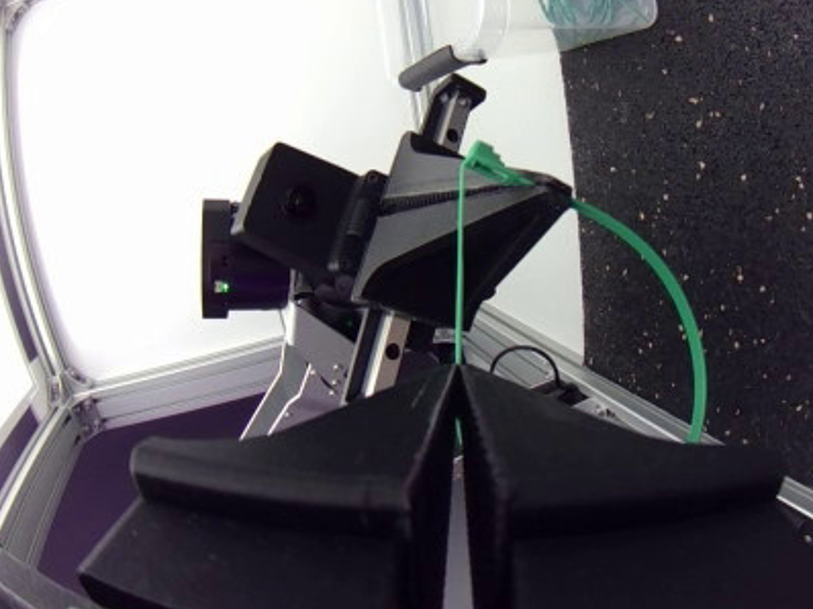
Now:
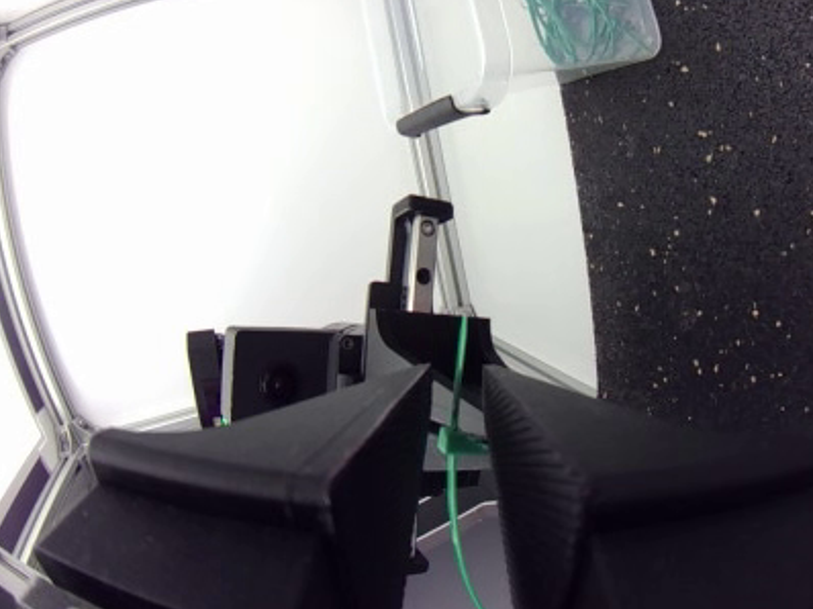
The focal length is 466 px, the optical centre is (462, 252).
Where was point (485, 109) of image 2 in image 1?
[482, 58]
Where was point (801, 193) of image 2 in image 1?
[787, 158]
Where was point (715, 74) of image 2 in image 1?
[708, 44]
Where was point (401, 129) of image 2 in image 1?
[403, 82]
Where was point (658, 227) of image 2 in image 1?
[648, 191]
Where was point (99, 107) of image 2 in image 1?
[109, 62]
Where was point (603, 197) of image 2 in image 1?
[597, 162]
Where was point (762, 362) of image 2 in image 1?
[746, 328]
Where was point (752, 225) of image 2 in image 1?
[739, 190]
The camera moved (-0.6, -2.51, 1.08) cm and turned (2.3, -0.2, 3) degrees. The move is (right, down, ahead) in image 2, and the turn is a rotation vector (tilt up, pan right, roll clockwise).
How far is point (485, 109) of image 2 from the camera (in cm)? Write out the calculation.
Same point in image 1: (482, 58)
Lens distortion: too large to triangulate
Depth: about 25.6 cm
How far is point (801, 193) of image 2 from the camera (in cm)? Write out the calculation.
Same point in image 1: (787, 158)
Lens distortion: too large to triangulate
Depth: about 24.2 cm
